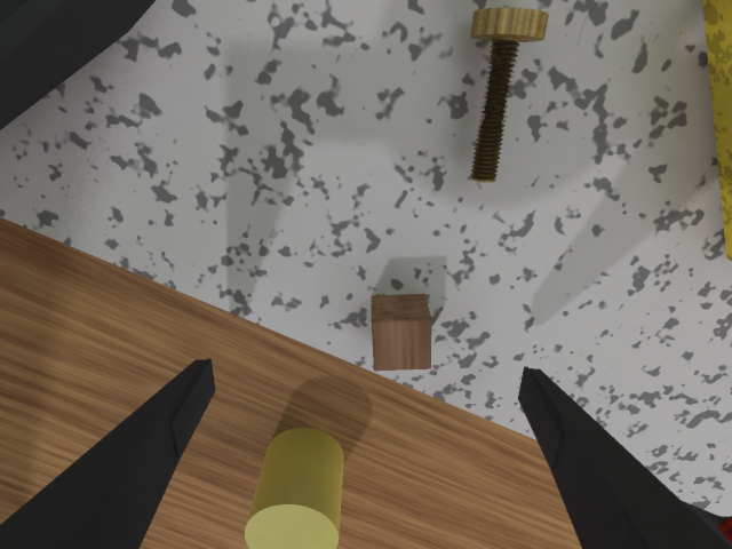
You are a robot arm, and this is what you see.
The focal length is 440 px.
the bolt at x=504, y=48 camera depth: 11.5 centimeters
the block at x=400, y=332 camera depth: 14.2 centimeters
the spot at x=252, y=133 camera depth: 13.7 centimeters
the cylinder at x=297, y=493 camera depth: 15.6 centimeters
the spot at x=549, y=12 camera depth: 12.3 centimeters
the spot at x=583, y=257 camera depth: 15.2 centimeters
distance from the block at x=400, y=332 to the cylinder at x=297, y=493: 7.0 centimeters
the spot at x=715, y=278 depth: 15.5 centimeters
